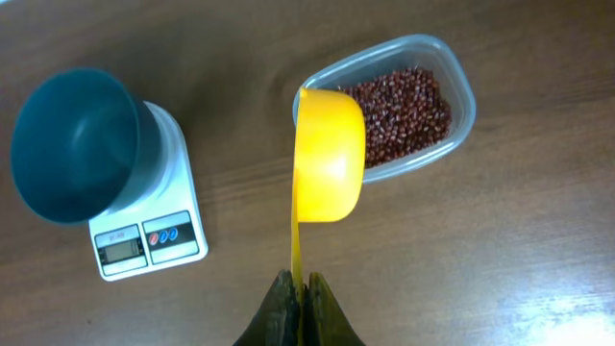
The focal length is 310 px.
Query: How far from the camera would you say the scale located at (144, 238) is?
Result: 391 mm
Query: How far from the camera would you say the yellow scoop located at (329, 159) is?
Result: 115 mm
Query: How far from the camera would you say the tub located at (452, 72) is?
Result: 287 mm
